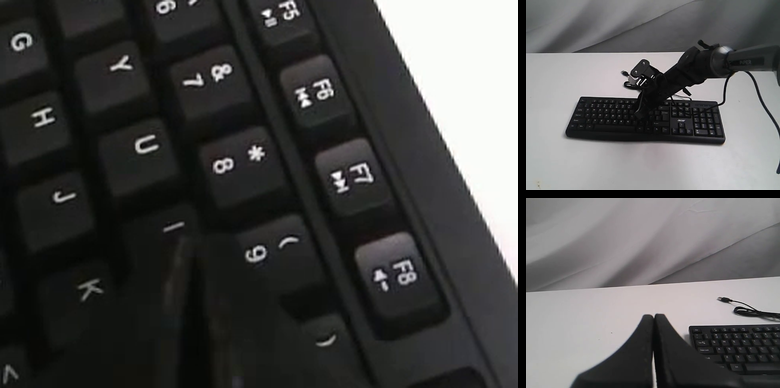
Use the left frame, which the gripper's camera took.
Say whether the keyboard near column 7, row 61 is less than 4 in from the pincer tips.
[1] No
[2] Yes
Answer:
2
